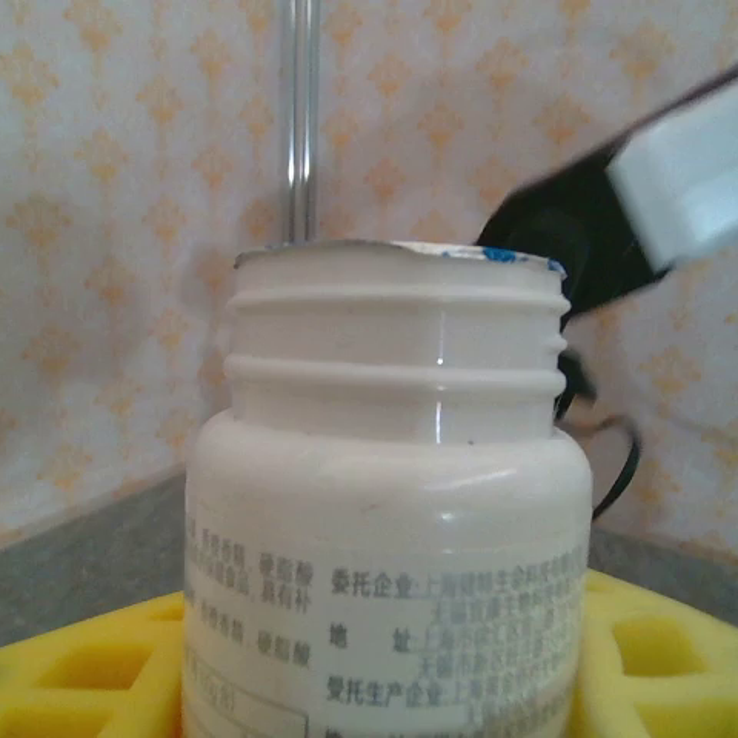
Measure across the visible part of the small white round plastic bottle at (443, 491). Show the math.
True size ≈ 4.2 cm
Edges: (188, 488), (589, 494)
Size in the image = √((589 − 188)² + (494 − 488)²) = 401 px
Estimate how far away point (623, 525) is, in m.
0.673
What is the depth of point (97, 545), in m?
0.553
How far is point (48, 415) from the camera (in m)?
0.600
